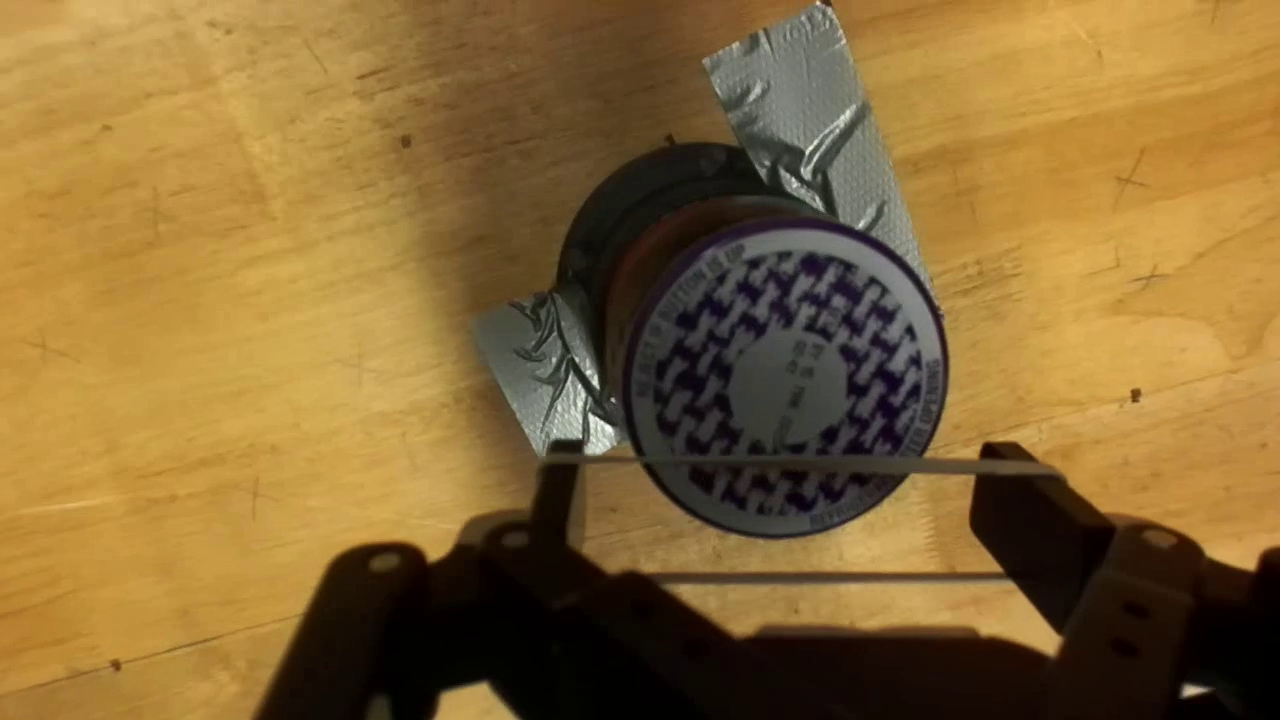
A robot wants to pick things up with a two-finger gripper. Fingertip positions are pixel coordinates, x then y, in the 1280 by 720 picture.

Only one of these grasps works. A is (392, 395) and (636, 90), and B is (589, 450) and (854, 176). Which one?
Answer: B

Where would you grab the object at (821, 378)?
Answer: [[621, 479], [899, 222]]

